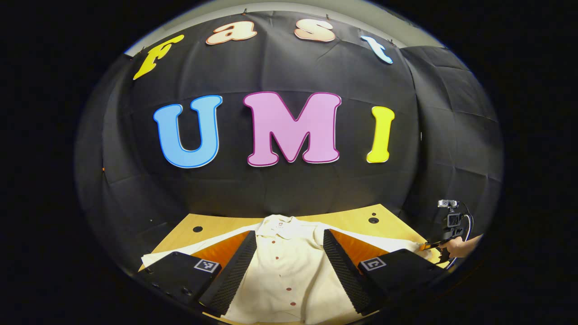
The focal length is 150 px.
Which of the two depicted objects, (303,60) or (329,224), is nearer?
(303,60)

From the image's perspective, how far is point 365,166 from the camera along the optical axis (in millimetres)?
583

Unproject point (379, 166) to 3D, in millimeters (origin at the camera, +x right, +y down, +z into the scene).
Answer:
(433, 2, 591)

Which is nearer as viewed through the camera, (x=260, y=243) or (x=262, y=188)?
(x=260, y=243)

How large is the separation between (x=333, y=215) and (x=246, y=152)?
0.516 metres

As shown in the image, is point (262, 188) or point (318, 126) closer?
point (318, 126)

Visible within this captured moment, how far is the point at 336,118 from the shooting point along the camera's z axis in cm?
49.6

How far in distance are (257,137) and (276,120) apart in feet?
0.319

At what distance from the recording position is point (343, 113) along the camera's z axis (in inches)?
19.34

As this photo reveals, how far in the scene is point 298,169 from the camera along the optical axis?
22.35 inches

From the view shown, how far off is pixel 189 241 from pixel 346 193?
78.0 centimetres

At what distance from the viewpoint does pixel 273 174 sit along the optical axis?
0.571m

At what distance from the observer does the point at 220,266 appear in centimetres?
6.7

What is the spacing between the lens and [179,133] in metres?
0.463

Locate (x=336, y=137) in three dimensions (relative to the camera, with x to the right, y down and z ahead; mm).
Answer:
(185, -127, 526)

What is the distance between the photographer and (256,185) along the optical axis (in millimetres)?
585

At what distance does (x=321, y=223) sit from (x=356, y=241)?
20.43 inches

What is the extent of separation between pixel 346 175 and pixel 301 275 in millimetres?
479

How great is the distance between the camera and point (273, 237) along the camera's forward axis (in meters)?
0.492

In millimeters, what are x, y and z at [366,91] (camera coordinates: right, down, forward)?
(320, -348, 452)

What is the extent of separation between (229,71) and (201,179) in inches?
20.46
